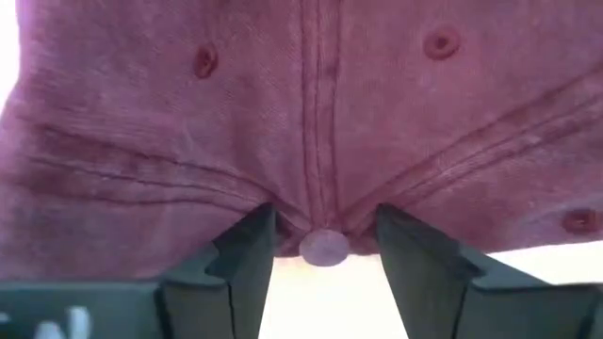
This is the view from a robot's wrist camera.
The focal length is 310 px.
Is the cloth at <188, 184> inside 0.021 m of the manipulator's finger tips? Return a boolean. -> false
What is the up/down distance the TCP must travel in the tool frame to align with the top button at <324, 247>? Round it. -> In the eye-in-hand camera, the up/down gap between the gripper's aim and the top button at <324, 247> is 0.01 m down.
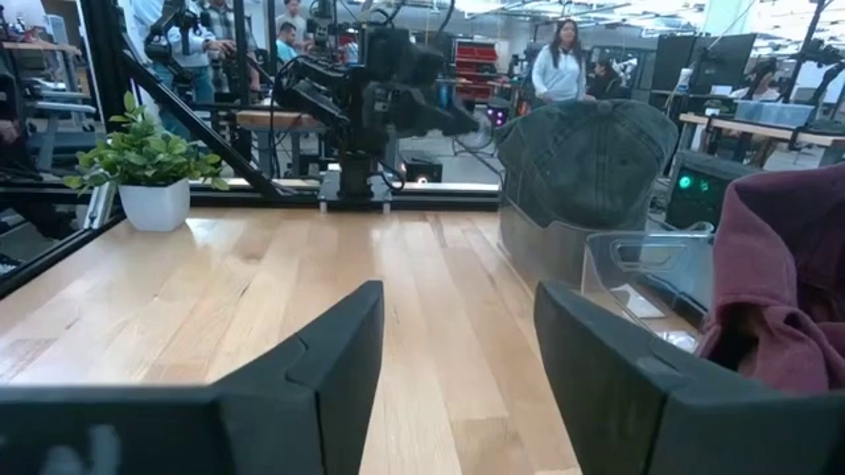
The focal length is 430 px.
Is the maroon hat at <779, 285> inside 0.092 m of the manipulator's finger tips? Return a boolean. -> false
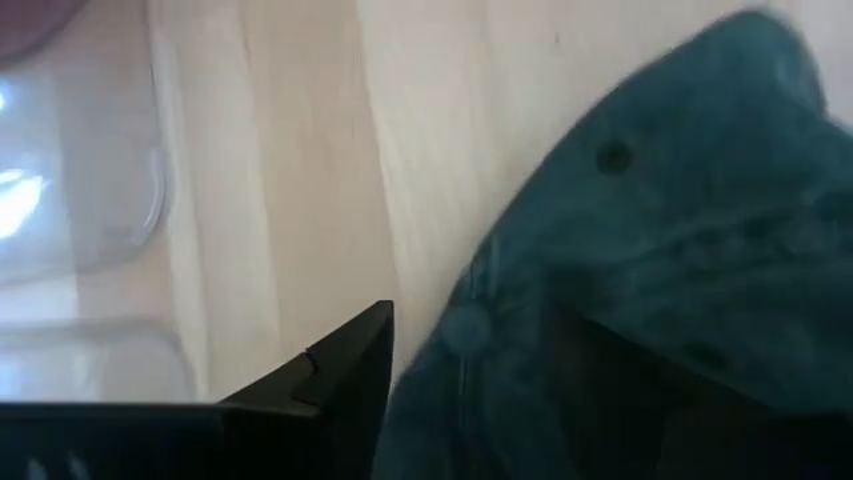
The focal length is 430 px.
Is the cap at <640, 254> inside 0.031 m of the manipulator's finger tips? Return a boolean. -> false
